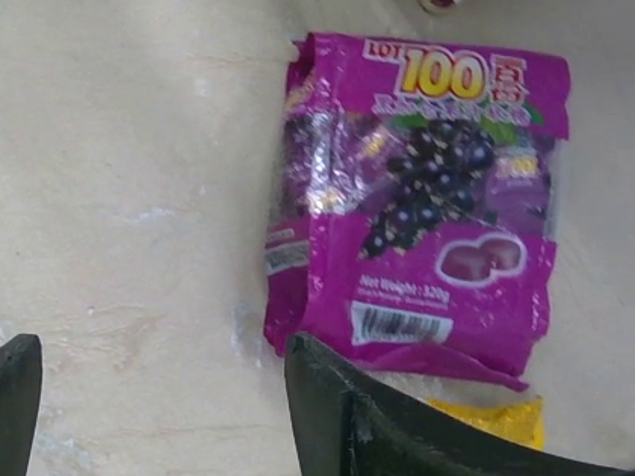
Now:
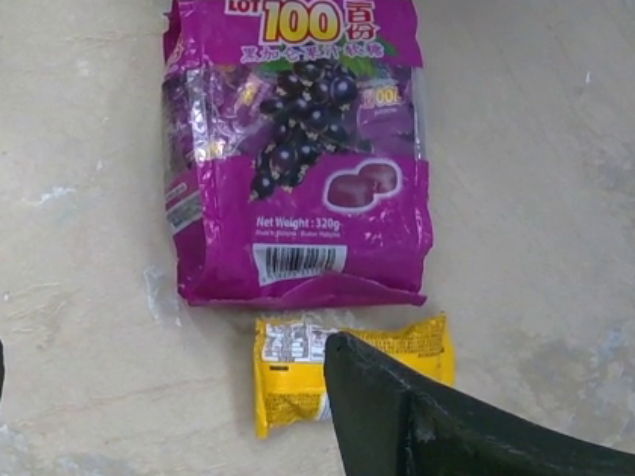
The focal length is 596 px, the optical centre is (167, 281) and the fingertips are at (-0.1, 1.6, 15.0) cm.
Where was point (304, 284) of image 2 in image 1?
[398, 350]
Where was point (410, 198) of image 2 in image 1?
[531, 280]
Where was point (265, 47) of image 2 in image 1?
[400, 98]
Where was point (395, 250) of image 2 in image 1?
[504, 331]
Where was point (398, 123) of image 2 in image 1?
[531, 197]
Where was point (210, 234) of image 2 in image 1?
[313, 290]
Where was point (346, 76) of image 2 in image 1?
[485, 141]
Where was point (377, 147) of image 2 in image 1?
[503, 220]
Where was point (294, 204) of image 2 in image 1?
[403, 268]
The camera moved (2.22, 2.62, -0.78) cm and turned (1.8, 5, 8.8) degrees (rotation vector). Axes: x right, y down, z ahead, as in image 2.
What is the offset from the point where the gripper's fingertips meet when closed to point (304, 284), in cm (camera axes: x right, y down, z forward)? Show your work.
Same point in image 1: (398, 350)
Lens distortion: small
With the camera's turn undone = (398, 350) rotated by (-1.8, -5, -8.8) degrees = (350, 335)
Disparity in y = 335 - 284 = 51 px
Pixels from centre = 335 - 281 = 54 px
Depth = (focal length · move down - pixels from centre · move ahead) / disparity = (596 · 2.62 - 54 · (-0.78)) / 51 = (1561.52 - (-42.12)) / 51 = 1603.64 / 51 = 31.4 cm
Right of the camera = (x - centre x) · depth / focal length = (304 - 167) · 31.4 / 596 = 7.2 cm
Down from the camera = (y - centre y) · depth / focal length = (284 - 281) · 31.4 / 596 = 0.2 cm
Offset = (right, down, depth) - fingertips = (7.2, 0.2, 31.4) - (-0.1, 1.6, 15.0) = (7.3, -1.4, 16.4) cm
Would closing now pinch that exact spot? no
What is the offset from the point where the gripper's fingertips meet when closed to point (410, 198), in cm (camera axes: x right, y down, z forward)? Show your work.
Same point in image 1: (531, 280)
Lens distortion: small
With the camera's turn undone = (531, 280) rotated by (-1.8, -5, -8.8) degrees = (460, 249)
Disparity in y = 249 - 198 = 51 px
Pixels from centre = 249 - 281 = -32 px
Depth = (focal length · move down - pixels from centre · move ahead) / disparity = (596 · 2.62 - (-32) · (-0.78)) / 51 = (1561.52 - 24.96) / 51 = 1536.56 / 51 = 30.1 cm
Right of the camera = (x - centre x) · depth / focal length = (410 - 167) · 30.1 / 596 = 12.3 cm
Down from the camera = (y - centre y) · depth / focal length = (198 - 281) · 30.1 / 596 = -4.2 cm
Offset = (right, down, depth) - fingertips = (12.3, -4.2, 30.1) - (-0.1, 1.6, 15.0) = (12.4, -5.8, 15.1) cm
Would closing now pinch that exact spot? no
